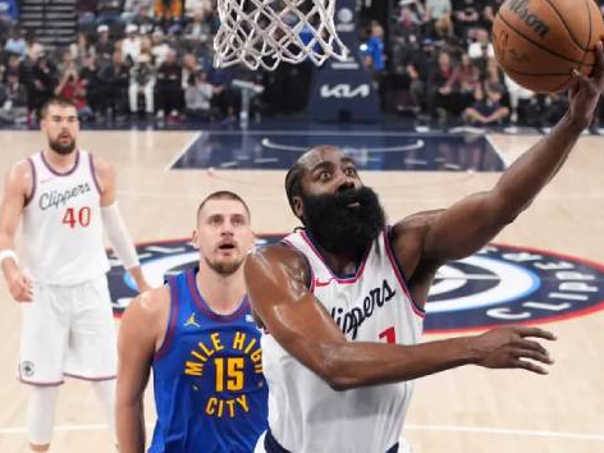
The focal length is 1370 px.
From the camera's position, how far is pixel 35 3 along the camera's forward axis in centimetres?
2701

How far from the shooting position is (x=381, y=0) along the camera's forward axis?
1025 inches

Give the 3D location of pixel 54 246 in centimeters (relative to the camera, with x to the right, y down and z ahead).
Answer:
(-120, 10, 666)

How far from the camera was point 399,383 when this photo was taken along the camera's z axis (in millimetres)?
3807

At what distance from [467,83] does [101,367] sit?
16564mm

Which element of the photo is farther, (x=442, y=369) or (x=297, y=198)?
(x=297, y=198)

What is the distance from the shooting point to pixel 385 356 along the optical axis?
11.4ft

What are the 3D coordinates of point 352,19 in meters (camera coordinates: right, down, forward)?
(0.79, -3.21, 21.41)

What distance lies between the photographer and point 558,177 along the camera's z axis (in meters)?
16.8

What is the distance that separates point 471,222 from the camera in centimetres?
378

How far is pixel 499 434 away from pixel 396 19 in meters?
18.9

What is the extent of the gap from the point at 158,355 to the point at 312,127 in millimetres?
17622

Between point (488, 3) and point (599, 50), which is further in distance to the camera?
point (488, 3)

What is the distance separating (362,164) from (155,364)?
43.1 ft

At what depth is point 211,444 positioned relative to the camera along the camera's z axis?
459 centimetres

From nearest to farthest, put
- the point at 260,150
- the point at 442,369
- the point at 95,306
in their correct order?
1. the point at 442,369
2. the point at 95,306
3. the point at 260,150

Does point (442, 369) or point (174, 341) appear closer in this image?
point (442, 369)

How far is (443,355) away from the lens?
3372mm

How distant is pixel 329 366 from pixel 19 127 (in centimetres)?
1903

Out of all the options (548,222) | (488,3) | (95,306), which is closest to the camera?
(95,306)

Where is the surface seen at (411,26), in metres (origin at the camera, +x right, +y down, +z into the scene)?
(1.92, -3.52, 24.16)

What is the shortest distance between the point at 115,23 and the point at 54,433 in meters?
17.4

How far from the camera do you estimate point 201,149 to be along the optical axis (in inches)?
761
